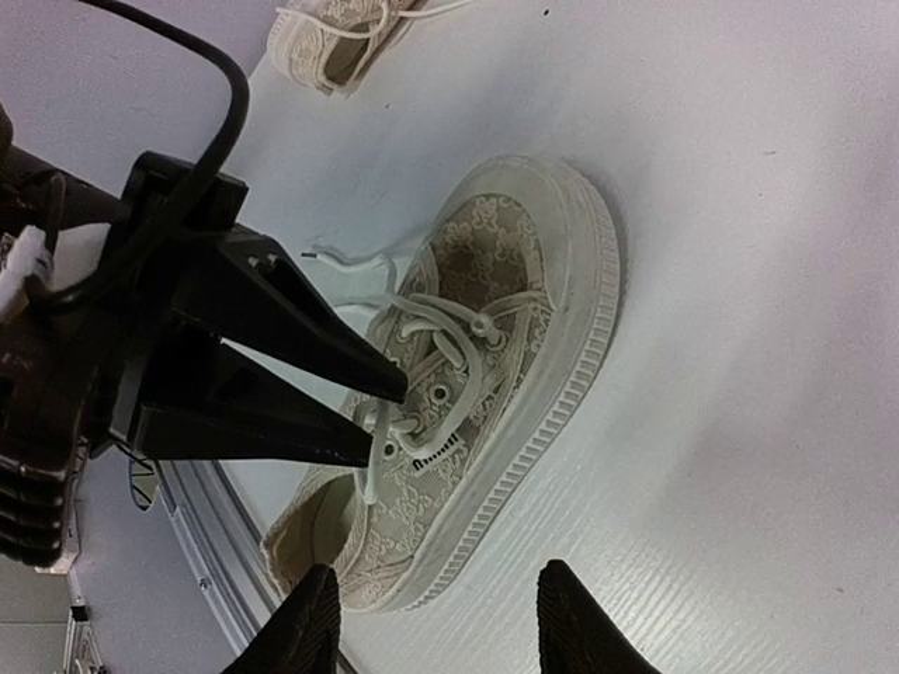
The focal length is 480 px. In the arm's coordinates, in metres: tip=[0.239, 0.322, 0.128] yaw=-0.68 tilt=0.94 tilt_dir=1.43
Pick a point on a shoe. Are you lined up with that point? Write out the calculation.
Shoe: at (541, 267)
Going straight down, the gripper lands at: (610, 523)
Error right in the image ≈ -0.007 m
Error up in the image ≈ 0.104 m
Image right, in the arm's axes = (cos(yaw), sin(yaw)) = (cos(-0.68), sin(-0.68)) = (0.778, -0.629)
Image up, in the arm's axes = (-sin(yaw), cos(yaw)) = (0.629, 0.778)
Move = error right · image right + error up · image up = -0.007 · (0.778, -0.629) + 0.104 · (0.629, 0.778) = (0.060, 0.085) m
New position = tip + move = (0.239, 0.322) + (0.060, 0.085) = (0.299, 0.407) m
Length of the move = √(0.060² + 0.085²) = 0.104 m
Lined up (within 0.02 m)? 0.104 ≥ 0.02, so no
